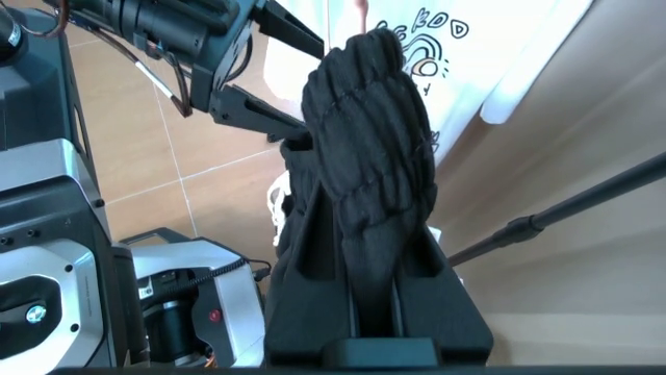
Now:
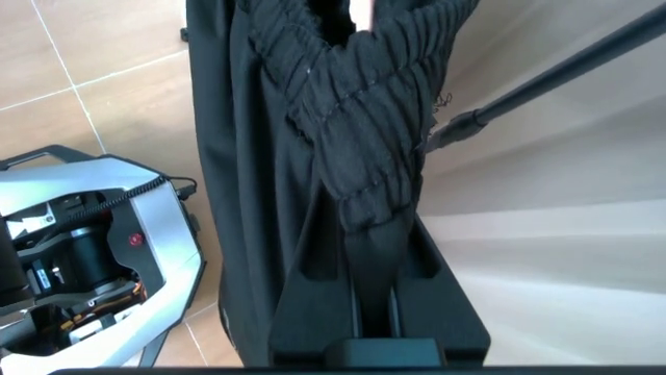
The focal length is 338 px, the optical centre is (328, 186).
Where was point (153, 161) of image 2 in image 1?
[236, 245]
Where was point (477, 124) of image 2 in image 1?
[533, 228]
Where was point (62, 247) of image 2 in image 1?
[155, 317]
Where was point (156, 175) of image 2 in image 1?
[238, 257]
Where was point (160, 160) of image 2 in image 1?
[242, 243]
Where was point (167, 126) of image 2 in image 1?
[248, 213]
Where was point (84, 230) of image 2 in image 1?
[173, 303]
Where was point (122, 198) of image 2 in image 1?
[208, 276]
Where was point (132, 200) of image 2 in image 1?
[216, 279]
